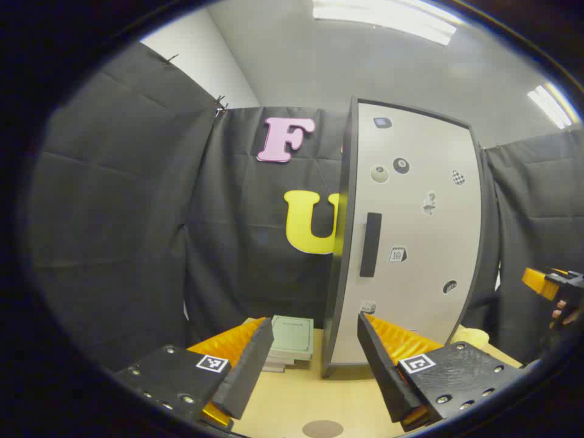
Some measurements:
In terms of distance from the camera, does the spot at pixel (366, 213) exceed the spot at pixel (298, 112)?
Nope

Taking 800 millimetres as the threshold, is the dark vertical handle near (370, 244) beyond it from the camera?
Nope

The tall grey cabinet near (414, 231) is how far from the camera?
About 372 millimetres

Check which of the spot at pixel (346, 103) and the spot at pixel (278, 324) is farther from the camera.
The spot at pixel (346, 103)

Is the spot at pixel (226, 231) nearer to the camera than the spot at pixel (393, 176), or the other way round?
The spot at pixel (393, 176)

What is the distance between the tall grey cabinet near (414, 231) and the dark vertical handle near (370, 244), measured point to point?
About 115 millimetres

